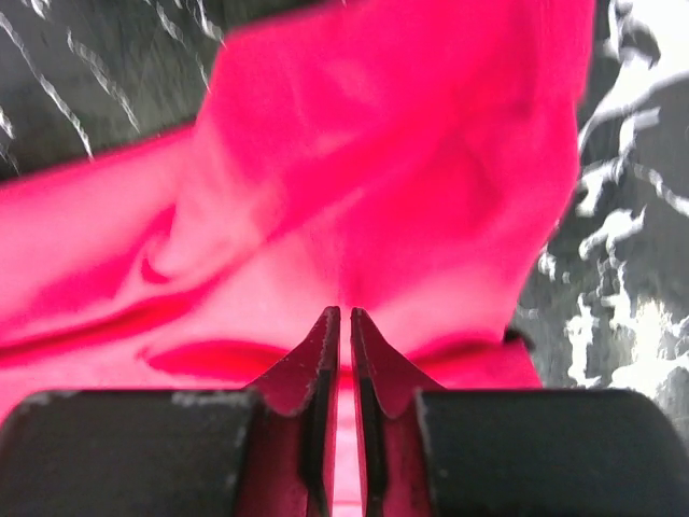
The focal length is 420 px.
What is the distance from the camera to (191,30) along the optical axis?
13.4cm

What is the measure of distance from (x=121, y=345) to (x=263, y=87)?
145 millimetres

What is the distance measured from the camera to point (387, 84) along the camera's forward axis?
0.130m

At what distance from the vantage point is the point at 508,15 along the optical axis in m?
0.116

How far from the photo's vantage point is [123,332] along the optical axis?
200 mm

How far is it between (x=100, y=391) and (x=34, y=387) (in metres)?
0.253

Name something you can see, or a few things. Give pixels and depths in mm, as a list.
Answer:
- red cloth (377, 162): 143 mm

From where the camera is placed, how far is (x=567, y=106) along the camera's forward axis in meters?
0.127

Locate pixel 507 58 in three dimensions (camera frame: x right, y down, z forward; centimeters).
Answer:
(4.6, -6.0, 12.2)

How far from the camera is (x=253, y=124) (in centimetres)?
14.0

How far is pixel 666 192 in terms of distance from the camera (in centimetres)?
13.8

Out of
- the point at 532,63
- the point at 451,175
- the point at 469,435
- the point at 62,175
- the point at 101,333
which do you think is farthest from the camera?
the point at 101,333

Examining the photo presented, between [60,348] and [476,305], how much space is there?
204mm

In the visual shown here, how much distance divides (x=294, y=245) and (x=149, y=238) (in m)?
0.064

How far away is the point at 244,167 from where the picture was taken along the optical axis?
14.7cm

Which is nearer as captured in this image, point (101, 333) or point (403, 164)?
point (403, 164)

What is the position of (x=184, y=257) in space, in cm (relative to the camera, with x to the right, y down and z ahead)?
(-6.8, -0.2, 17.3)

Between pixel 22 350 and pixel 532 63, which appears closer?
pixel 532 63
